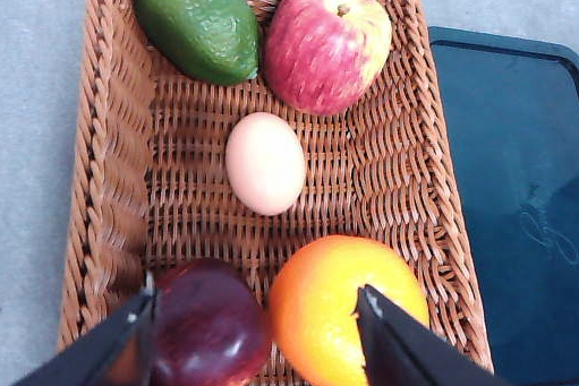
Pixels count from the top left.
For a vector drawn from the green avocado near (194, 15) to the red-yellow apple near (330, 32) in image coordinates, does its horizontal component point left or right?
right

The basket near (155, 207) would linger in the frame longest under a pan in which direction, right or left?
left

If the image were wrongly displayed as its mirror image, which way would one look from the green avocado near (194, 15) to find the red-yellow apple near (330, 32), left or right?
left

